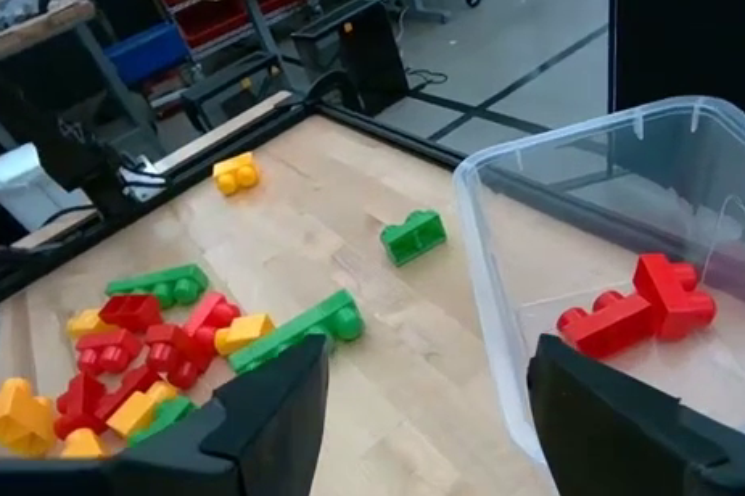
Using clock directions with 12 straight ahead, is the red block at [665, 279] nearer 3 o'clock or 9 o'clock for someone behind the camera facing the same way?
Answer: 3 o'clock
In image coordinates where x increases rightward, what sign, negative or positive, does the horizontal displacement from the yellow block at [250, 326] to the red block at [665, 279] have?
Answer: positive
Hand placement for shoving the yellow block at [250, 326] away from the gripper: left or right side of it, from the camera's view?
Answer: right
